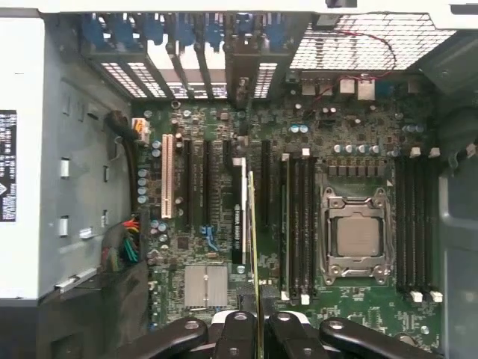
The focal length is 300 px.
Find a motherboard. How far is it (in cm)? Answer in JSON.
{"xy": [342, 164], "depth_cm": 31.7}
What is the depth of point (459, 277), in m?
0.291
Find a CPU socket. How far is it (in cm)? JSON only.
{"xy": [355, 250], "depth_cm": 30.7}
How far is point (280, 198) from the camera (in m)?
0.314
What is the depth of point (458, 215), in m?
0.294
